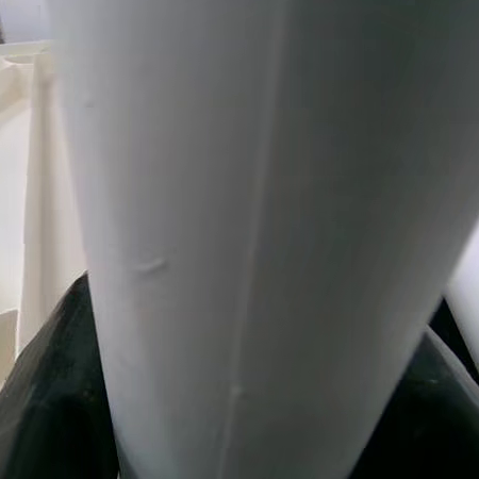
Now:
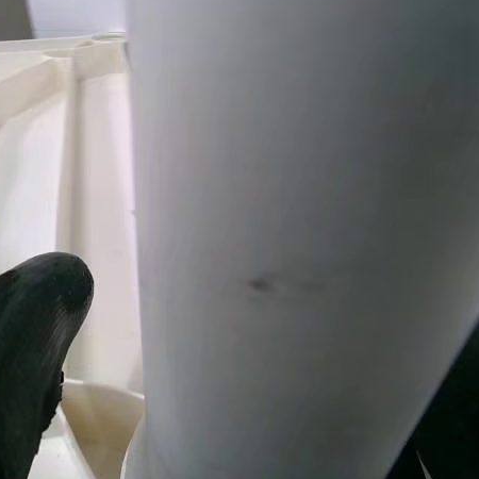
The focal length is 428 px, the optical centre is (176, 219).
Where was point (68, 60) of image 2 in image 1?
[31, 65]
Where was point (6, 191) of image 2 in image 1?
out of view
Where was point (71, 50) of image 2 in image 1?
[34, 55]
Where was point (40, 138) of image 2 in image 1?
[6, 147]
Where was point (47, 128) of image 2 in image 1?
[13, 136]
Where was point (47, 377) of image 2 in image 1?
on the gripper
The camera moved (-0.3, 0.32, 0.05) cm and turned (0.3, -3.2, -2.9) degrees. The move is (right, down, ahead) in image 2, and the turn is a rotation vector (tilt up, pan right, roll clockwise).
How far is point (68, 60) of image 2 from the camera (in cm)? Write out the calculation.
Same point in image 1: (31, 65)
Lens distortion: small
Corrected for the turn = (31, 65) rotated by (-0.3, 3.2, 2.9) degrees = (65, 64)
Parallax in y = 64 − 60 = 4 px, too small to triangulate
Depth by eye ≈ 43.0 cm
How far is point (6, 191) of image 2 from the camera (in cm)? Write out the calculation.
Same point in image 1: out of view, so can't triangulate
Depth by eye ≈ 23.9 cm
